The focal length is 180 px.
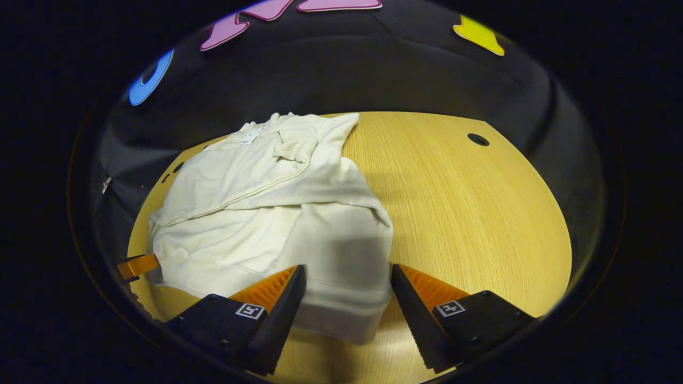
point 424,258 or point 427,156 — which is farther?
point 427,156

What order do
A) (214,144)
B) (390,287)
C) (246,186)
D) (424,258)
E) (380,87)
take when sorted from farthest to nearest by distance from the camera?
1. (214,144)
2. (380,87)
3. (246,186)
4. (424,258)
5. (390,287)

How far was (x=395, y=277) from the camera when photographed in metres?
0.127

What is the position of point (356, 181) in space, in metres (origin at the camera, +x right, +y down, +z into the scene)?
(0.018, -0.022, 0.213)

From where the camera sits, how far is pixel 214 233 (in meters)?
0.184

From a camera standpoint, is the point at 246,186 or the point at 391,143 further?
the point at 391,143

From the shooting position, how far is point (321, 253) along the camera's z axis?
15.4 centimetres

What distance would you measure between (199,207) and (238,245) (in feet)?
0.462

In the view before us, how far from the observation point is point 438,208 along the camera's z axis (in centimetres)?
18.7

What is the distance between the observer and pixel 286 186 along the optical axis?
22.0 cm

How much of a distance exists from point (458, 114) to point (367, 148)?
337 mm

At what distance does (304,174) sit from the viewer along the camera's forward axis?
22.7 centimetres

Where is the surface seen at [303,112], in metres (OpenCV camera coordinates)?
(-0.104, -0.252, 0.395)

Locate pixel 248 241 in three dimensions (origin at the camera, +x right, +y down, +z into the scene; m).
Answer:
(-0.112, 0.060, 0.175)

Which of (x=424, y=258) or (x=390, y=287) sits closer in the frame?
(x=390, y=287)

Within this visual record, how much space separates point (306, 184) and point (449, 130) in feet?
1.121

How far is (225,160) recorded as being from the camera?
296 millimetres

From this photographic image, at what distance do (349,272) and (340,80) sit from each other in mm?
398

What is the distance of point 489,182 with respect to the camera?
20.1 cm

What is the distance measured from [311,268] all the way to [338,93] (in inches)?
15.66

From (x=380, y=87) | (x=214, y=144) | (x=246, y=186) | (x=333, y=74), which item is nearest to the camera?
(x=246, y=186)

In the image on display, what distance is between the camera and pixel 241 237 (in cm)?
17.9

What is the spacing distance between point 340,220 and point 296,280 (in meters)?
0.084
